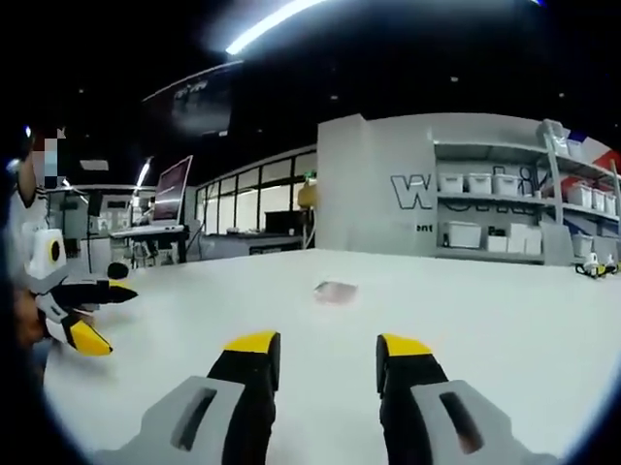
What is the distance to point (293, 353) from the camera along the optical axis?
19.4 cm

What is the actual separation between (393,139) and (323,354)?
9.788 ft

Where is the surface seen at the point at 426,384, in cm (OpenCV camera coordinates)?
(3.8, 5.1, 5.3)

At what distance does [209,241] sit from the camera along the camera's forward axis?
253.1 cm

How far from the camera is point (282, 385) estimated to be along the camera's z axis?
142 millimetres

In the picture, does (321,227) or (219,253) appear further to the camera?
(321,227)

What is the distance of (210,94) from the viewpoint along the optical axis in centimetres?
51.1

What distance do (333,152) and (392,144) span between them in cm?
88.4

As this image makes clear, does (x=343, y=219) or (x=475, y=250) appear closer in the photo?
(x=475, y=250)

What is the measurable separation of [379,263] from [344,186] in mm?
2231

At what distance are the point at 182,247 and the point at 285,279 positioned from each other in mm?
515

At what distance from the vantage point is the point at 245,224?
469.4 cm

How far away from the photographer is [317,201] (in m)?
2.811

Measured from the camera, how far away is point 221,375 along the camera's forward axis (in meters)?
0.060

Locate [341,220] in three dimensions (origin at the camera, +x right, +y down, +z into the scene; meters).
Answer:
(0.277, -0.294, 2.892)

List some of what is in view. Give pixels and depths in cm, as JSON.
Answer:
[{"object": "bag", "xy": [336, 291], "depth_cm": 37.4}]

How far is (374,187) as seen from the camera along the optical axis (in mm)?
2701

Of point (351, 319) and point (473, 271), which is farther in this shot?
point (473, 271)
